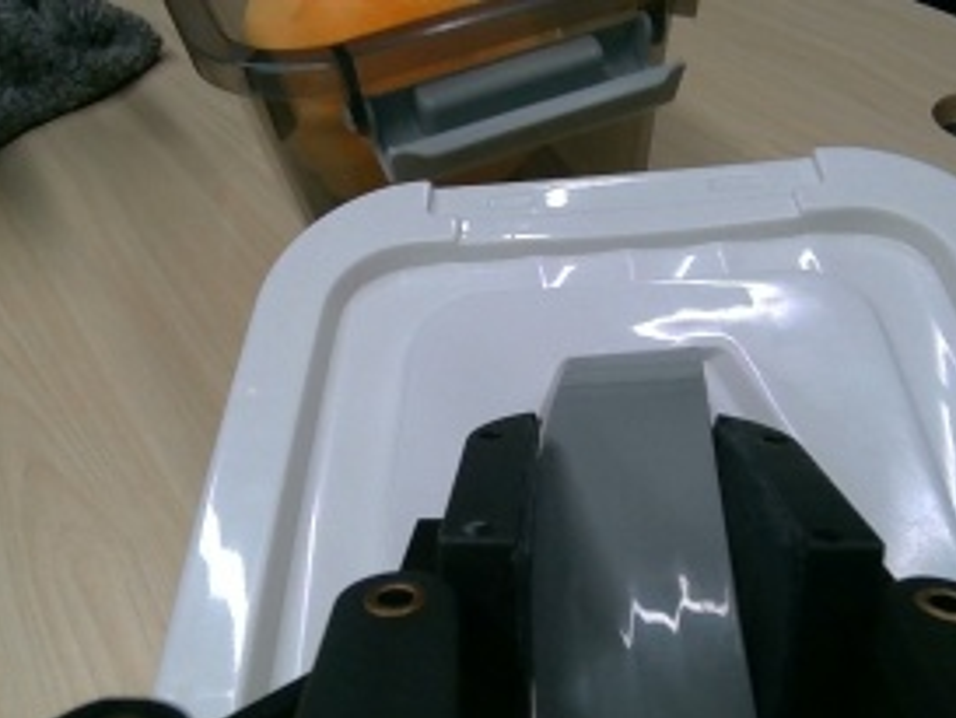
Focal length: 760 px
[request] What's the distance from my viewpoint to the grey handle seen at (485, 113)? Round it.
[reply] 9 inches, roughly.
